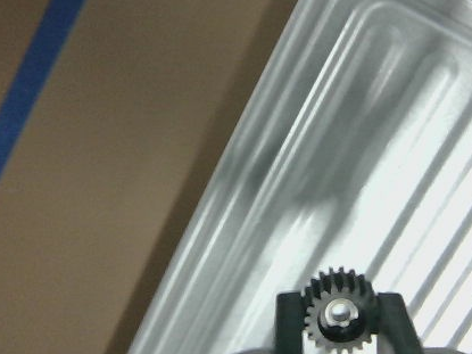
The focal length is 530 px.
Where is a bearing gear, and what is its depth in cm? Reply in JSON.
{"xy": [339, 298], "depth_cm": 14.7}
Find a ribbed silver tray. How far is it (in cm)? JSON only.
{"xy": [423, 79], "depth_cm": 17.0}
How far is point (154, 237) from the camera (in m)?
0.19
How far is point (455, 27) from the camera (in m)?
0.17
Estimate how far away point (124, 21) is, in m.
0.17
